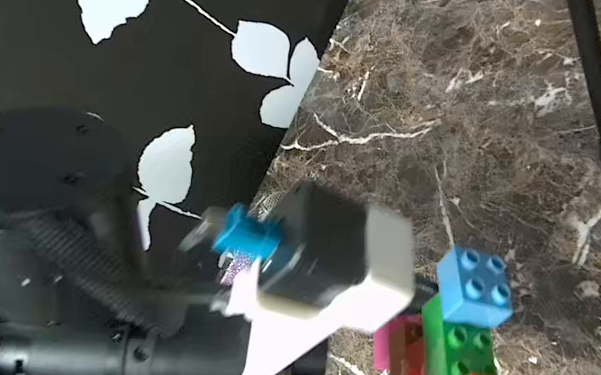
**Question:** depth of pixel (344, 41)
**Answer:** About 0.694 meters.

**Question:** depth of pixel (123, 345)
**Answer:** About 0.221 meters.

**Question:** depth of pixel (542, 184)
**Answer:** About 0.358 meters.

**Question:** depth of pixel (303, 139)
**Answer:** About 0.671 meters.

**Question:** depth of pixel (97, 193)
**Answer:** About 0.181 meters.

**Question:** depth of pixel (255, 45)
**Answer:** About 0.736 meters.

